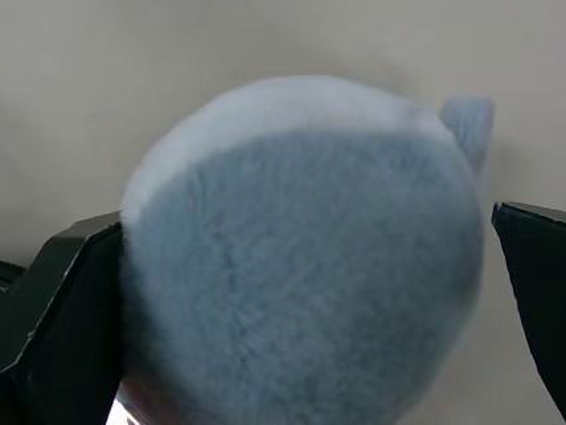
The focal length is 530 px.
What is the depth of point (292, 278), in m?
0.08
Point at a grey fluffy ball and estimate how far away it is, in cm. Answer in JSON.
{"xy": [299, 262], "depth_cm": 7.7}
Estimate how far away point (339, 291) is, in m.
0.08
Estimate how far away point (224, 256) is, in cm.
7.7
